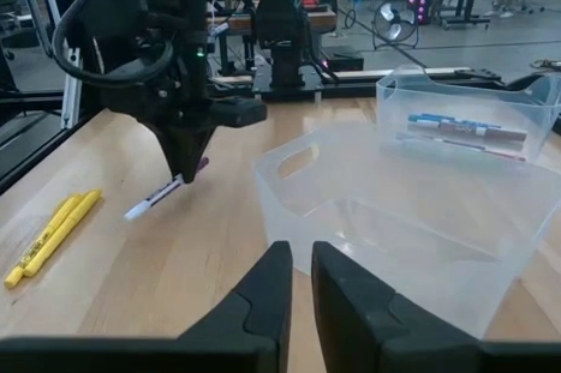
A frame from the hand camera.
What's the straight-line gap from fingertip to the slim yellow marker seen at (69, 204)? Measure in meters. Return JSON.

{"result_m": 0.369}

